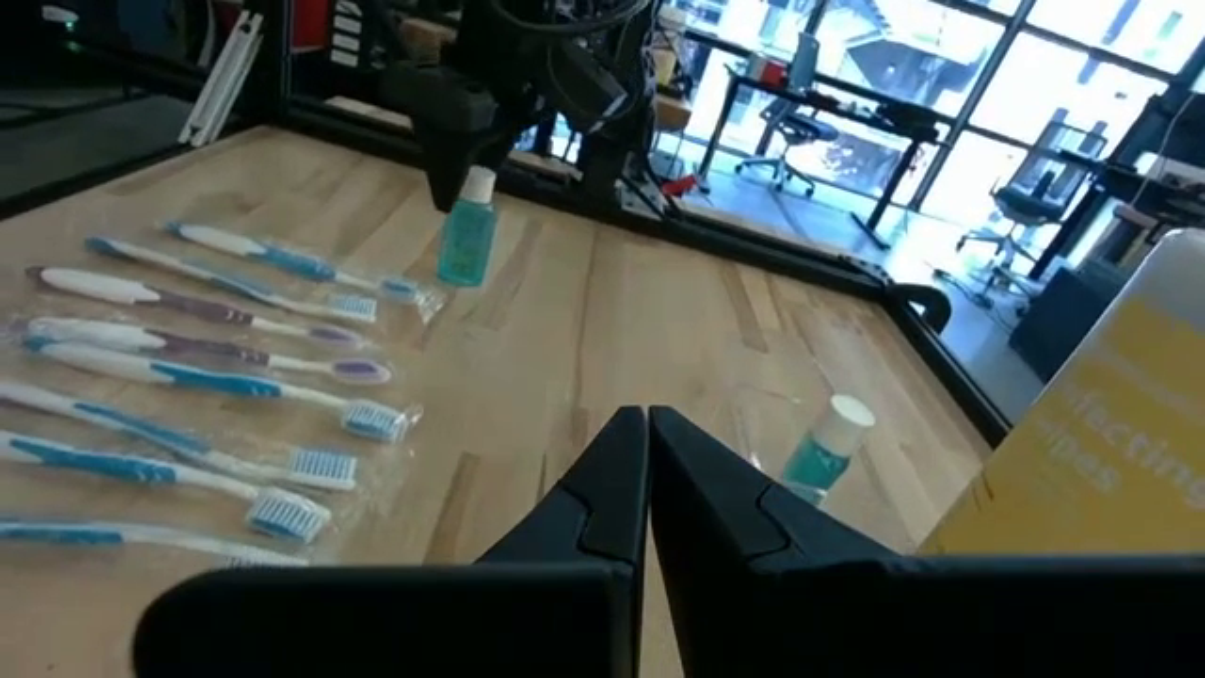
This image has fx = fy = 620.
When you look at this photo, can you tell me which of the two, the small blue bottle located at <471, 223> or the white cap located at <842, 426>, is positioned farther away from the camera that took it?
The small blue bottle, I'd say.
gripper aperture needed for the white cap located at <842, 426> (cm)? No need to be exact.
Close to 2 centimetres.
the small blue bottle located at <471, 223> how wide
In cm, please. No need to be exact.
4 centimetres
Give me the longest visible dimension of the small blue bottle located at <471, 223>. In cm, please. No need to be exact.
It's about 9 centimetres long.
